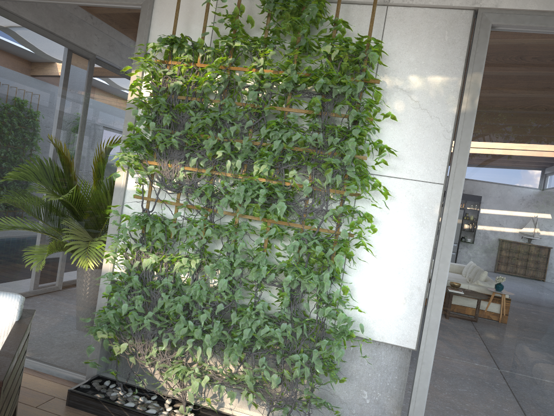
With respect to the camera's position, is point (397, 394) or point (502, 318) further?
point (397, 394)

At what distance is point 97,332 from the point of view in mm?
2957

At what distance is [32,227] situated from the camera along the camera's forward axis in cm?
342

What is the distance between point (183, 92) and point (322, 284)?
4.70ft

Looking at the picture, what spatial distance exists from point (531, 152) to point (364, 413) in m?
1.75

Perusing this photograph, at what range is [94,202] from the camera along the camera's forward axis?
10.8 ft

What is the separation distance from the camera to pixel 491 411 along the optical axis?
2.60 meters

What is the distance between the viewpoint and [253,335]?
2.80 metres

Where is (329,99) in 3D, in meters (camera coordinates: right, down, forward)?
(0.29, -0.60, 2.65)

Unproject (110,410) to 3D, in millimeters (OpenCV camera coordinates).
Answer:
(-990, 1205, 2854)

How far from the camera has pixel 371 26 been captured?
265 centimetres

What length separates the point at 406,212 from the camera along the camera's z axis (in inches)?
107

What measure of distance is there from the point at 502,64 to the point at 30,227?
3233 mm

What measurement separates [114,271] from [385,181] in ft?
6.10

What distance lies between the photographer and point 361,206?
2.78 metres

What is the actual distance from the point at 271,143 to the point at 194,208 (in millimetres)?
594

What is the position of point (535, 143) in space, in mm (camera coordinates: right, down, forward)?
(1382, -342, 2561)

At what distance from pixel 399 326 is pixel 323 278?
534 millimetres

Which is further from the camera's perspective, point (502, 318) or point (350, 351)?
point (350, 351)

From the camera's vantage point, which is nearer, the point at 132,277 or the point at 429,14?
the point at 429,14

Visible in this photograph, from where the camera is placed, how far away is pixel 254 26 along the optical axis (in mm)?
2969
